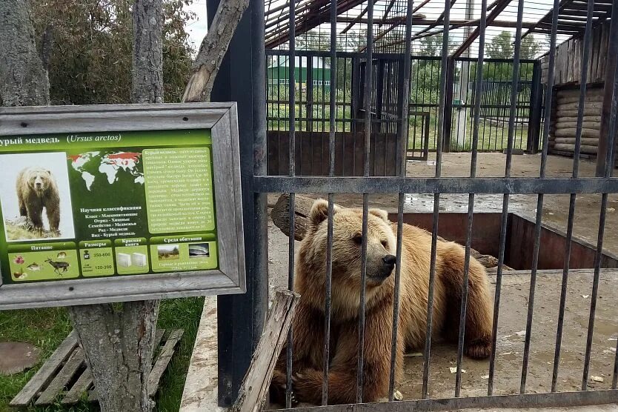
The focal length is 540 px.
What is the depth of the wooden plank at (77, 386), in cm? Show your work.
Opposite edges: (88, 369), (62, 403)
True span ≈ 34.7 cm
Span in the image = √((88 − 62)² + (403 − 369)²) = 43 px
Distance = focal length × true span ÷ span in the image = 540 × 34.7 ÷ 43 = 435.8 cm
